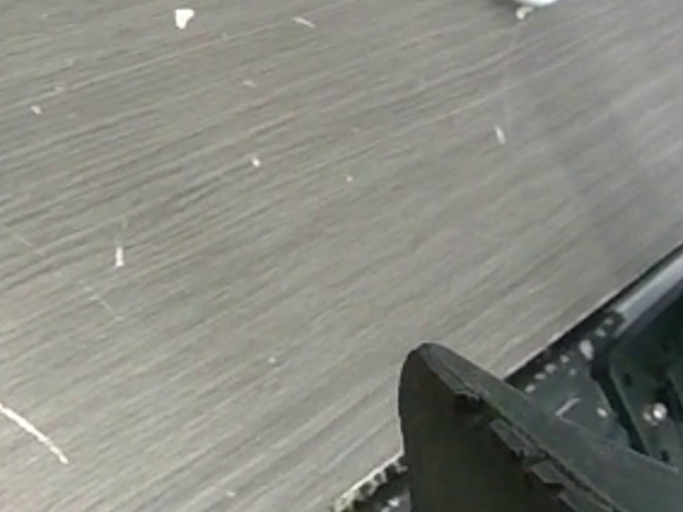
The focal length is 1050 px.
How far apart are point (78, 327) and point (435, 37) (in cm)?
24.8

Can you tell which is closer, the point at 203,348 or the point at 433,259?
the point at 203,348

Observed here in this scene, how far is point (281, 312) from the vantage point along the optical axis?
0.395 m

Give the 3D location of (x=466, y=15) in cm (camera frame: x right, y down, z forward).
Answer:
(5.9, -11.8, 52.5)

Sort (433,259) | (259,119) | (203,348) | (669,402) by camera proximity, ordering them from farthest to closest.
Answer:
(669,402) > (433,259) > (259,119) > (203,348)

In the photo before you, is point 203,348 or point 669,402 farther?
point 669,402

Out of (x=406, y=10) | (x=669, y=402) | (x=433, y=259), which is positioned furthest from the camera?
(x=669, y=402)

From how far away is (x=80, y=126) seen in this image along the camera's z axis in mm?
353

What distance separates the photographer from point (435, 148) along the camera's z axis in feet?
1.580

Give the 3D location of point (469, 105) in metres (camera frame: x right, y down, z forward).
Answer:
(0.058, -0.071, 0.508)

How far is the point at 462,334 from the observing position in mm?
463

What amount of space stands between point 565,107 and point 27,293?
333 mm

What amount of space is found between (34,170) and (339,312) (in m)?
0.137

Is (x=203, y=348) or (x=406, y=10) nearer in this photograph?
(x=203, y=348)

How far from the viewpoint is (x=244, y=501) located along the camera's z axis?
36.3cm

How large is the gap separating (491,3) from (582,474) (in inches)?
18.67

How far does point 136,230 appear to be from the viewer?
0.359 metres

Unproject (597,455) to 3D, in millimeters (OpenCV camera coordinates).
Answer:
(23, 18, 102)

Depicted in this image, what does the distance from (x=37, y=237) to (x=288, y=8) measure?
165 millimetres

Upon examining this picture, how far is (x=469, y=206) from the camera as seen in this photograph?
48.7cm

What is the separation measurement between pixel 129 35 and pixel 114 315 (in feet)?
0.352

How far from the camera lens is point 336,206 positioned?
0.430 m

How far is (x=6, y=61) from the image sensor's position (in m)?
0.339
